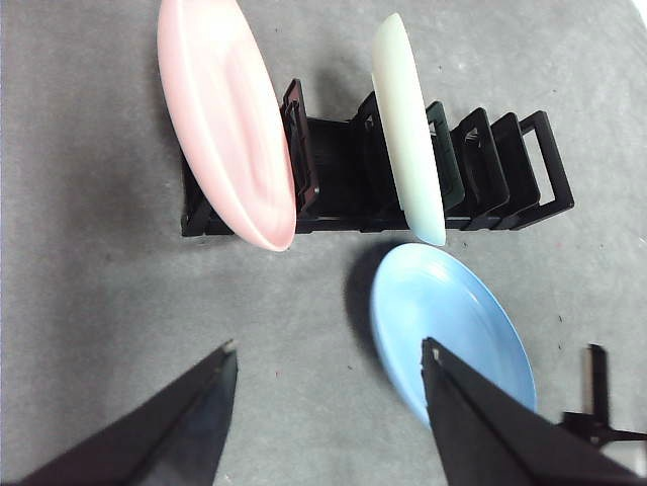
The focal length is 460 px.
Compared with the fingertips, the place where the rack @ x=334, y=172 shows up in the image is higher.
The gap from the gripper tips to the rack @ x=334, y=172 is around 34.8 centimetres.
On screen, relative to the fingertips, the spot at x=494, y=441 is lower.
